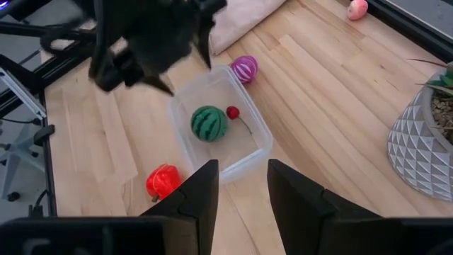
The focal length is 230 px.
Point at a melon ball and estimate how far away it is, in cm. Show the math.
Position in the image: (209, 123)
Edges: (209, 105), (209, 142)
Size in pixels = 142 − 105 = 37 px
Real size ≈ 5.9 cm
Depth = focal length × real size / size in pixels = 230 × 5.9 / 37 = 36.7 cm
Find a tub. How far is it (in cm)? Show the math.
Position in the image: (239, 148)
Edges: (192, 82), (243, 176)
Size in pixels = √((243 − 192)² + (176 − 82)²) = 107 px
Real size ≈ 17.4 cm
Depth = focal length × real size / size in pixels = 230 × 17.4 / 107 = 37.4 cm
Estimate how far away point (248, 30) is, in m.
0.49
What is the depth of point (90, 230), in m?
0.04
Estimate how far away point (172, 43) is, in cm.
21.9
